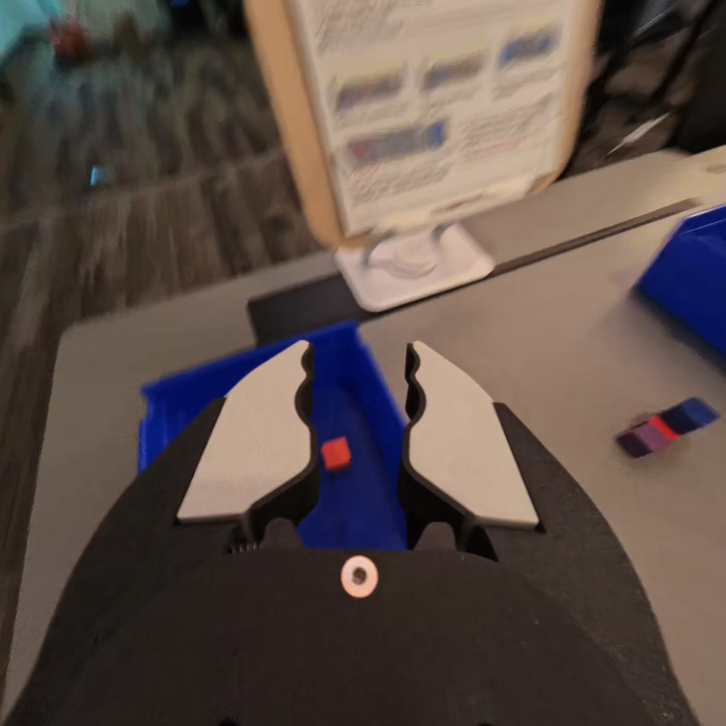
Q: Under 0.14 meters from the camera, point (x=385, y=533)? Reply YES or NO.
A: NO
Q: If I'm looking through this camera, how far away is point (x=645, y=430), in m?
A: roughly 0.316 meters
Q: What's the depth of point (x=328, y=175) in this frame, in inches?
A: roughly 11.6 inches
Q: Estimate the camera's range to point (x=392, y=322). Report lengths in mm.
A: roughly 442 millimeters
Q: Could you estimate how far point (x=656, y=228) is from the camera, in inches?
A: roughly 20.7 inches
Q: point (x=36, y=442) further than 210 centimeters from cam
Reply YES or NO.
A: NO
